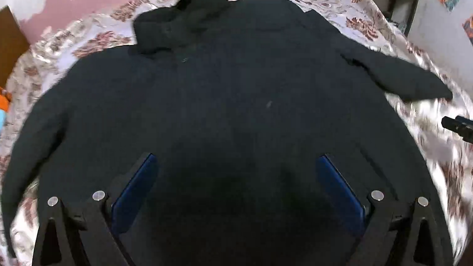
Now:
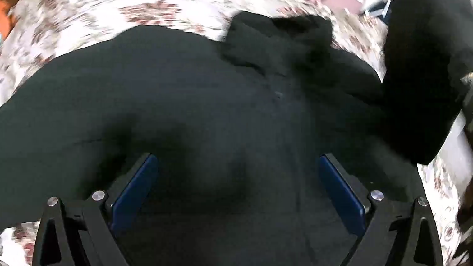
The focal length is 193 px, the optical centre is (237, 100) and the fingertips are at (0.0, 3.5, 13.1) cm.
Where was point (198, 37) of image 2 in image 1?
[119, 47]
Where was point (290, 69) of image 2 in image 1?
[190, 36]
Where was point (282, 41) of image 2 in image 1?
[177, 19]
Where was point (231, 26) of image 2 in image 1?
[137, 29]
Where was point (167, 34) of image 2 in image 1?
[96, 56]
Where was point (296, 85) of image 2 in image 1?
[197, 46]
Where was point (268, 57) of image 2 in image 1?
[169, 37]
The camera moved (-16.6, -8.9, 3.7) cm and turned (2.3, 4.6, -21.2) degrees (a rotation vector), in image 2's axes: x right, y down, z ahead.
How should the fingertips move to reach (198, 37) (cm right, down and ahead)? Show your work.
Same point in image 1: (119, 47)
Lens distortion: too large to triangulate
Depth ≈ 31.0 cm
Right of the camera ≈ -6.6 cm
Down from the camera ≈ -10.8 cm
From the fingertips = (right, down, depth) - fingertips = (-6.6, -10.8, 31.0) - (0.0, 3.5, 13.1) = (-6.6, -14.3, 17.9) cm
Between the fingers? no
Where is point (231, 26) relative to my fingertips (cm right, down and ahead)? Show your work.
Same point in image 1: (137, 29)
Lens distortion: too large to triangulate
Depth ≈ 31.1 cm
Right of the camera ≈ -1.0 cm
Down from the camera ≈ -12.7 cm
From the fingertips = (right, down, depth) - fingertips = (-1.0, -12.7, 31.1) - (0.0, 3.5, 13.1) = (-1.0, -16.2, 18.0) cm
Between the fingers? no
